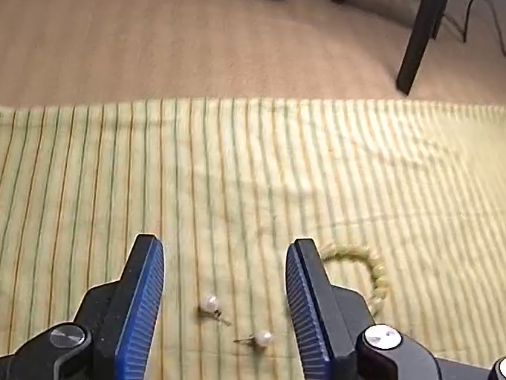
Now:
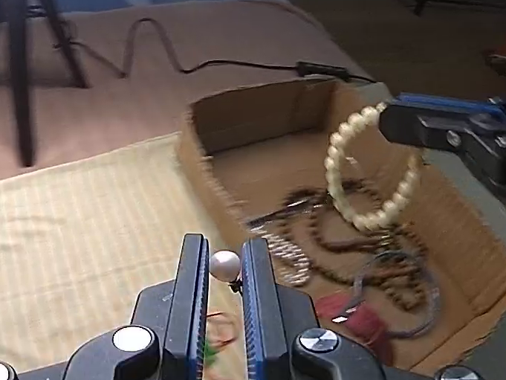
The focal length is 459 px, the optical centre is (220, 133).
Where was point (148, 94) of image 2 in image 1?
[486, 64]
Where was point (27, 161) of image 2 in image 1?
[406, 89]
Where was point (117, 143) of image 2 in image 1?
[476, 99]
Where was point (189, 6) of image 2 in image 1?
out of view
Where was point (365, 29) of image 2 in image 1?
out of view
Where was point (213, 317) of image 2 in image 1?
out of view
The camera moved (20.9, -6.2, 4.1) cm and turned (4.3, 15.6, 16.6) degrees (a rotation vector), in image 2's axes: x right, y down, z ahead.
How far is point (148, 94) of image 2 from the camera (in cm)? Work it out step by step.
In image 1: (486, 64)
Lens distortion: too large to triangulate
Depth ~ 46.4 cm
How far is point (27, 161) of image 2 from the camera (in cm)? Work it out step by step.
In image 1: (406, 89)
Lens distortion: too large to triangulate
Depth ~ 36.6 cm
